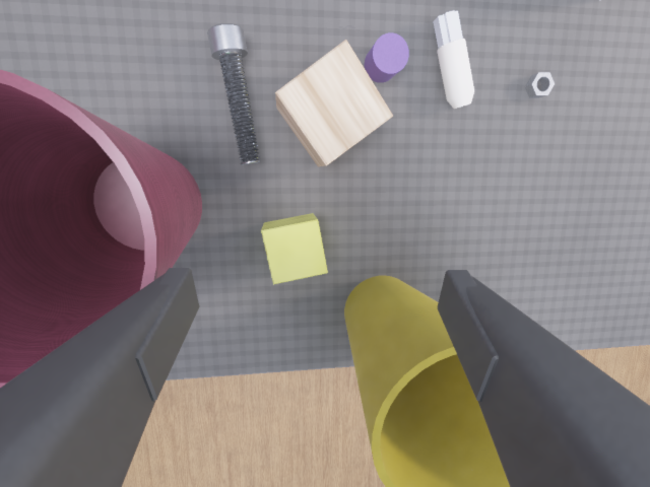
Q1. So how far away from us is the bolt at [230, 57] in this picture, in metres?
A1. 0.176

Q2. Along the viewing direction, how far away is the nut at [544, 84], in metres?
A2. 0.210

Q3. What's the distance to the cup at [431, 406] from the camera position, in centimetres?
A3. 17.5

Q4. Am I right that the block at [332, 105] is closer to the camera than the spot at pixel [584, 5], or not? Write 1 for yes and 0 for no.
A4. 1

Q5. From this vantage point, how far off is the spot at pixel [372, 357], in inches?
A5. 5.6

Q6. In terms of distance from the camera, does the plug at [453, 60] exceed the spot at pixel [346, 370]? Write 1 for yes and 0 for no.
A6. 0

